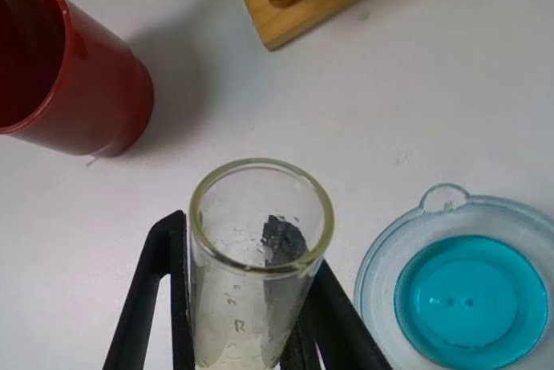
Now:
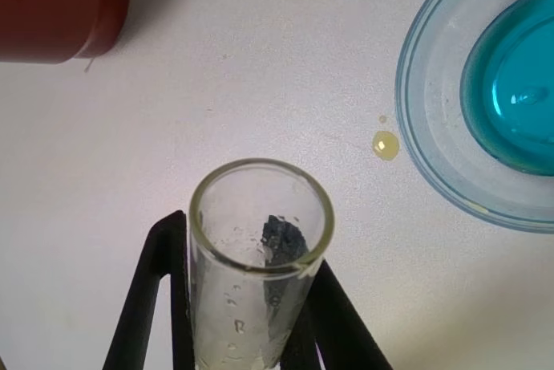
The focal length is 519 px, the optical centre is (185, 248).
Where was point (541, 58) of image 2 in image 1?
[453, 281]
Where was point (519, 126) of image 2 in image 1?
[430, 324]
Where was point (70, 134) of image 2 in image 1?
[54, 212]
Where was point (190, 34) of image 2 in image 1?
[193, 170]
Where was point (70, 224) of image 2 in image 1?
[26, 291]
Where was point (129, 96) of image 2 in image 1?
[122, 200]
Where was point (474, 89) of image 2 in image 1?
[404, 288]
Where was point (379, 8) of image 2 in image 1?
[348, 206]
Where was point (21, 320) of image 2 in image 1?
out of view
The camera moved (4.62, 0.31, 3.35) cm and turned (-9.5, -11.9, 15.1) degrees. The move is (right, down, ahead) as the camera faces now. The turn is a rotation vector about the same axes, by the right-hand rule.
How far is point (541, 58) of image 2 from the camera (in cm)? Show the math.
Match in image 1: (453, 281)
Lens distortion: small
Without the rotation = (453, 281) rotated by (9.5, 11.9, -15.1) degrees = (600, 95)
Shift in x = 600 - 541 = 59 px
Pixels from centre = 600 - 185 = 415 px
Depth = (focal length * move right - pixels from centre * move ahead) / shift = (519 * 4.62 - 415 * 3.35) / 59 = (2397.78 - 1390.25) / 59 = 1007.53 / 59 = 17.1 cm
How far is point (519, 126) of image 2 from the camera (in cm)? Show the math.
Match in image 1: (430, 324)
Lens distortion: small
Without the rotation = (430, 324) rotated by (9.5, 11.9, -15.1) degrees = (579, 152)
Shift in x = 579 - 519 = 60 px
Pixels from centre = 579 - 185 = 394 px
Depth = (focal length * move right - pixels from centre * move ahead) / shift = (519 * 4.62 - 394 * 3.35) / 60 = (2397.78 - 1319.9) / 60 = 1077.88 / 60 = 18.0 cm
